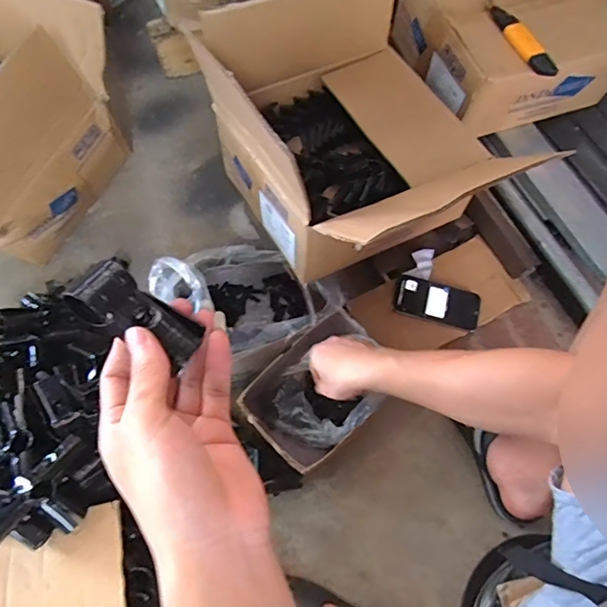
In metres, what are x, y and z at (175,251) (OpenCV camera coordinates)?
(-0.223, -0.091, 0.854)

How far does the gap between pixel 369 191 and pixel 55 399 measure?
49.6 cm

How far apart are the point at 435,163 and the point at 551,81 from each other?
25.0 cm

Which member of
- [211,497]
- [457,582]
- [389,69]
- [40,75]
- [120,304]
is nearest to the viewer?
[211,497]

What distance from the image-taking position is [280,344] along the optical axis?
706mm

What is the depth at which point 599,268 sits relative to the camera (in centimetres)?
78.8

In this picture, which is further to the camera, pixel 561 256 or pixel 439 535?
pixel 561 256

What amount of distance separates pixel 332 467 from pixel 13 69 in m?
0.74

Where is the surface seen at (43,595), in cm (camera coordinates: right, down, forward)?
(-29.4, 33.1, 55.3)

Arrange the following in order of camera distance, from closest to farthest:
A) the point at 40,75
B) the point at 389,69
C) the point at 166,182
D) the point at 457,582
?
the point at 457,582 < the point at 40,75 < the point at 389,69 < the point at 166,182

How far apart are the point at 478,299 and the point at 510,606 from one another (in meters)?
0.45

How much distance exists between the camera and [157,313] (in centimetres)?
30.3

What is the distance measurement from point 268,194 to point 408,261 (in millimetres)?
287

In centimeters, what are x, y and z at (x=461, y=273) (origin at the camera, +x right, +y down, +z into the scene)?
(28.4, -5.5, 87.3)

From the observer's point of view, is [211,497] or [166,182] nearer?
[211,497]

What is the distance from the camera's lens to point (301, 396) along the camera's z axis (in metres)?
0.72

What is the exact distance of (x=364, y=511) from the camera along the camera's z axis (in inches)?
27.77

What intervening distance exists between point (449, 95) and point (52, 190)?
2.208 feet

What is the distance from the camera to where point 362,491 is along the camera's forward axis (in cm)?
71.6

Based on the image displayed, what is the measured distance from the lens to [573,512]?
0.49 m

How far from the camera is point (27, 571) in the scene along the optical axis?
565mm

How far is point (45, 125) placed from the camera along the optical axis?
0.77 meters
